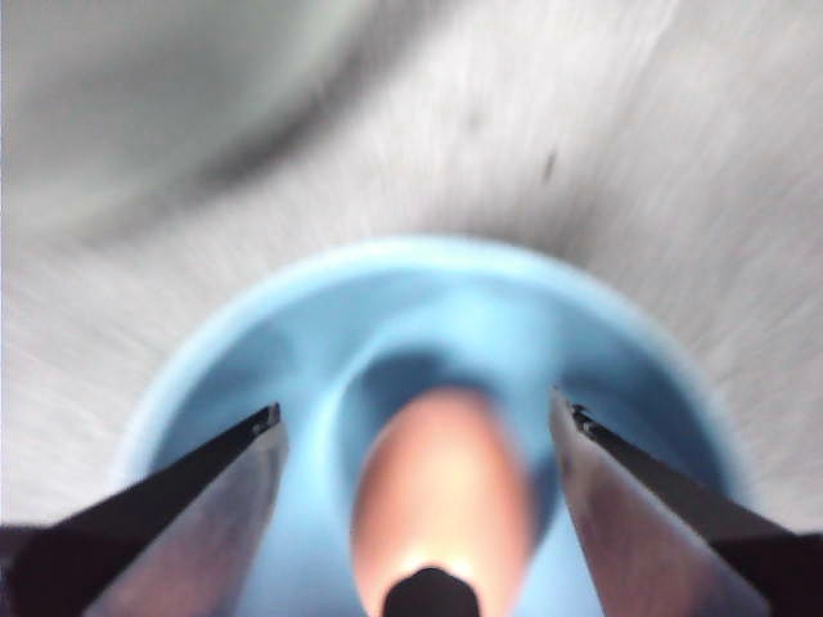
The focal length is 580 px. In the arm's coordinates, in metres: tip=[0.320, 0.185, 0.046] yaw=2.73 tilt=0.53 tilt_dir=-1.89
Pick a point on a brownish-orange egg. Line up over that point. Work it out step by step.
Brownish-orange egg: pixel (445, 490)
Going straight down, the gripper lands at: (421, 418)
Offset right in the image ≈ 0.005 m
Offset up in the image ≈ -0.014 m
Image right, in the arm's axes = (cos(yaw), sin(yaw)) = (cos(2.73), sin(2.73)) = (-0.916, 0.400)
Image up, in the arm's axes = (-sin(yaw), cos(yaw)) = (-0.400, -0.916)
Move = offset right × image right + offset up × image up = 0.005 × (-0.916, 0.400) + (-0.014) × (-0.400, -0.916) = (0.001, 0.015) m
Goal = tip + move = (0.320, 0.185) + (0.001, 0.015) = (0.321, 0.200) m
Distance to move = √(0.001² + 0.015²) = 0.015 m
Lined up before the move (within 0.02 m)? 0.015 < 0.02, so yes
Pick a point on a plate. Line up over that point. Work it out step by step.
Plate: pixel (257, 372)
Going straight down, the gripper lands at: (421, 418)
Offset right in the image ≈ -0.035 m
Offset up in the image ≈ 0.010 m
Image right, in the arm's axes = (cos(yaw), sin(yaw)) = (cos(2.73), sin(2.73)) = (-0.916, 0.400)
Image up, in the arm's axes = (-sin(yaw), cos(yaw)) = (-0.400, -0.916)
Move = offset right × image right + offset up × image up = -0.035 × (-0.916, 0.400) + 0.010 × (-0.400, -0.916) = (0.028, -0.023) m
Goal = tip + move = (0.320, 0.185) + (0.028, -0.023) = (0.348, 0.162) m
Distance to move = √(0.028² + (-0.023)²) = 0.036 m
Lined up before the move (within 0.02 m)? 0.036 ≥ 0.02, so no
